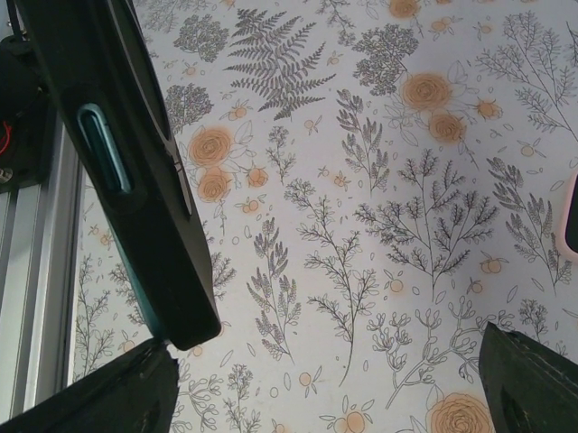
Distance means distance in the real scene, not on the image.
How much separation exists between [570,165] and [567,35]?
13.1cm

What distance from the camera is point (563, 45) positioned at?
312 mm

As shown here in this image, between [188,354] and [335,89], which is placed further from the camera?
[335,89]

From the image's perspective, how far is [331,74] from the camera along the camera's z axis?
1.168 feet

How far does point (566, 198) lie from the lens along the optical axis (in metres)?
0.262

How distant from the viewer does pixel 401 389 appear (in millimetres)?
243

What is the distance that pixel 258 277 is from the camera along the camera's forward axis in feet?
0.973

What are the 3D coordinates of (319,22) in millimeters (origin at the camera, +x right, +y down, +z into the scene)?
(31, -194, 385)

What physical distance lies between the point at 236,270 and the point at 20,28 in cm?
40.6

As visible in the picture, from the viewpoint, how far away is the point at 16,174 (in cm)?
37.8

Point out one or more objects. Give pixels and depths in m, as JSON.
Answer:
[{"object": "pink phone case", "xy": [562, 243], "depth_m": 0.242}]

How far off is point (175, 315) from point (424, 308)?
20.7 cm

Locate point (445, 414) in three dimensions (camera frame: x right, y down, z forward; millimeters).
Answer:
(98, 124, 231)

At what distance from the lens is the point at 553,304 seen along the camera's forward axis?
23.9 cm

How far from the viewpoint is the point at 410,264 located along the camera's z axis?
0.272 m

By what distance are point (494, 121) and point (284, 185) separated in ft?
0.587

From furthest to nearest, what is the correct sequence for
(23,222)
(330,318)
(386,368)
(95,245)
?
(23,222)
(95,245)
(330,318)
(386,368)
